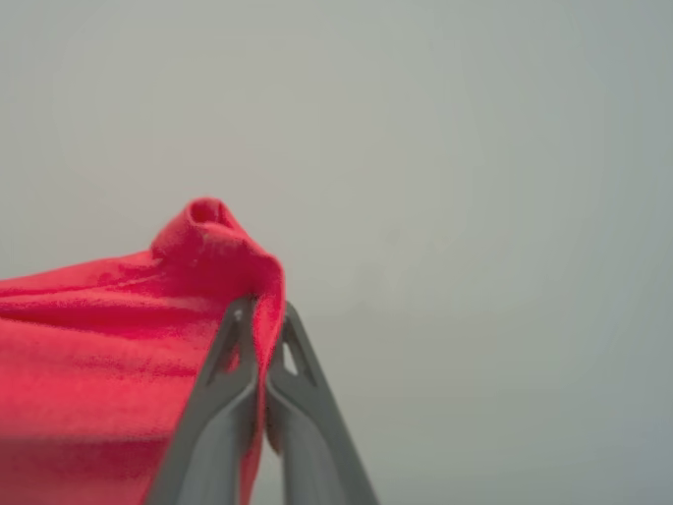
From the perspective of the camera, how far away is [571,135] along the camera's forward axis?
0.37 m

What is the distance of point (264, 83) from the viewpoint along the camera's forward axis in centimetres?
31.8

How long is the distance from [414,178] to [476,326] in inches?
5.98

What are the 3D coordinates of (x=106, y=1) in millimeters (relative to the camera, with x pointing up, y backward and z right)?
(159, -283, -143)

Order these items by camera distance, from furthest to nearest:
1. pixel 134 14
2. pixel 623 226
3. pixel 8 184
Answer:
pixel 623 226 > pixel 8 184 > pixel 134 14

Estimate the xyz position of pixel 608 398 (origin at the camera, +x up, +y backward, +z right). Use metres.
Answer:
(-0.134, -0.484, 0.245)

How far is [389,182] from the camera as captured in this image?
363mm

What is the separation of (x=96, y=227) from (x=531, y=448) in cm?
45.8

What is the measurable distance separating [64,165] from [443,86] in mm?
269

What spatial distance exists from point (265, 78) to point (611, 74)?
231mm

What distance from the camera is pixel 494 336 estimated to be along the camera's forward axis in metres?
0.45

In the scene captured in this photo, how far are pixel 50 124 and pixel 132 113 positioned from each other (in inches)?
2.39

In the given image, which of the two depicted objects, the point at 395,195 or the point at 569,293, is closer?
the point at 395,195

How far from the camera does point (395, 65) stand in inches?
12.93

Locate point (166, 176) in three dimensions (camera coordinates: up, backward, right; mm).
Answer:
(55, -332, -121)

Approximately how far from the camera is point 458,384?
0.47m

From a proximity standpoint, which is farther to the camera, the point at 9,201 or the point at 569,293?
the point at 569,293

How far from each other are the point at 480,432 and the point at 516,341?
11.1cm

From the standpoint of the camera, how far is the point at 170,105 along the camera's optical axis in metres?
0.31

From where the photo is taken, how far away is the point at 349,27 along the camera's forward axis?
318 millimetres

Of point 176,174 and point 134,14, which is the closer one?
point 134,14

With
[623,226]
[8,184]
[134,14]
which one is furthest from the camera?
[623,226]

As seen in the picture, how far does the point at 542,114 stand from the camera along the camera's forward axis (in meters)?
0.35
